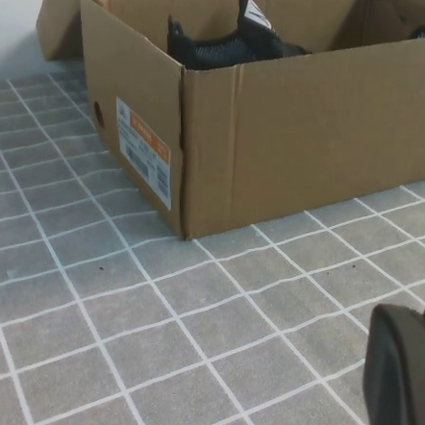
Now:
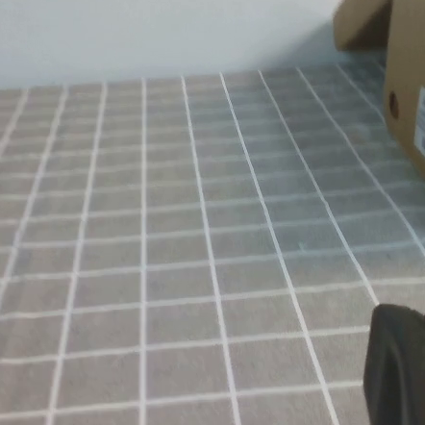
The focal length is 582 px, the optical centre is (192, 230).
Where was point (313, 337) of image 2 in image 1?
[21, 374]
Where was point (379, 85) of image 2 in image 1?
[87, 94]
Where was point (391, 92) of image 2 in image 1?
[95, 102]
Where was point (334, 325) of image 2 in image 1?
[44, 355]
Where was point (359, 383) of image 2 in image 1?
[70, 413]
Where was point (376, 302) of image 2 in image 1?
[87, 320]
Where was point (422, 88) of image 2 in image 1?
[117, 98]
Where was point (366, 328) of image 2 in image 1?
[79, 350]
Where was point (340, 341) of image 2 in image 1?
[51, 371]
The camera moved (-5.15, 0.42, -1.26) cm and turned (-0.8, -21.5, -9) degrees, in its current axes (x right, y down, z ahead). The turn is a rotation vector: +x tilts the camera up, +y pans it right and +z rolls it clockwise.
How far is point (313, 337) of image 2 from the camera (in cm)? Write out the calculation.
Match in image 1: (21, 374)
Lens distortion: small
Corrected for the turn = (21, 374) rotated by (0.8, 21.5, 9) degrees = (225, 349)
Shift in x = 225 - 313 = -88 px
Pixels from centre = 225 - 192 = 33 px
Depth = (focal length * move right - pixels from centre * move ahead) / shift = (582 * (-5.15) - 33 * (-1.26)) / (-88) = (-2997.3 - (-41.58)) / (-88) = -2955.72 / (-88) = 33.6 cm
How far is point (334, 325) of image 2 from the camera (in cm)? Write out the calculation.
Match in image 1: (44, 355)
Lens distortion: small
Corrected for the turn = (44, 355) rotated by (0.8, 21.5, 9) degrees = (249, 336)
Shift in x = 249 - 334 = -85 px
Pixels from centre = 249 - 192 = 57 px
Depth = (focal length * move right - pixels from centre * move ahead) / shift = (582 * (-5.15) - 57 * (-1.26)) / (-85) = (-2997.3 - (-71.82)) / (-85) = -2925.48 / (-85) = 34.4 cm
